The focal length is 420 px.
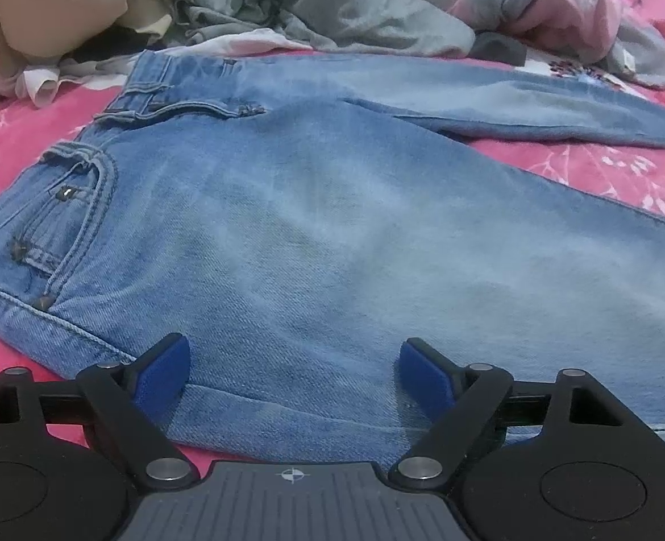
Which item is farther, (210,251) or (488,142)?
(488,142)

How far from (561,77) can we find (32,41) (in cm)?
66.2

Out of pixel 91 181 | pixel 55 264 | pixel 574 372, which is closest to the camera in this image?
pixel 574 372

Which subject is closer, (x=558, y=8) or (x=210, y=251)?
(x=210, y=251)

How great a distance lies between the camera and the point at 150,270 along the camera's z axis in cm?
16.6

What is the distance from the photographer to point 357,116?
0.789ft

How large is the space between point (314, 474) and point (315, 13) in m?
0.533

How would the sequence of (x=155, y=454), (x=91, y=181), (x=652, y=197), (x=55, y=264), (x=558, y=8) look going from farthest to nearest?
(x=558, y=8)
(x=652, y=197)
(x=91, y=181)
(x=55, y=264)
(x=155, y=454)

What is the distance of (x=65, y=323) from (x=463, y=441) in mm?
152

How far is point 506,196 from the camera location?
227 millimetres

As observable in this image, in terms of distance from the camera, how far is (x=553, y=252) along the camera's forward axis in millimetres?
201

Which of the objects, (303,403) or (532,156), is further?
(532,156)

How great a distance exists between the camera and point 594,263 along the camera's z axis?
0.195 m

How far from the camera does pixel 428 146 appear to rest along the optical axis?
237 mm

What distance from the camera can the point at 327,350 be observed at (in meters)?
0.157

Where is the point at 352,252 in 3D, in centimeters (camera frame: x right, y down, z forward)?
(0.9, -0.8, 18.8)

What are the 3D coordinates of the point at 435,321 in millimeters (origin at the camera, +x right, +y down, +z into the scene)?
(42, 21, 171)

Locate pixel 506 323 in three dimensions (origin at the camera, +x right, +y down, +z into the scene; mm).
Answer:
(74, 23, 170)

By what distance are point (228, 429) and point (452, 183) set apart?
0.565 ft

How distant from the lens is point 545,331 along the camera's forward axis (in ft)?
0.545

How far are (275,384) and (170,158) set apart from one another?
0.457ft

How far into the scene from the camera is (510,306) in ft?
0.578
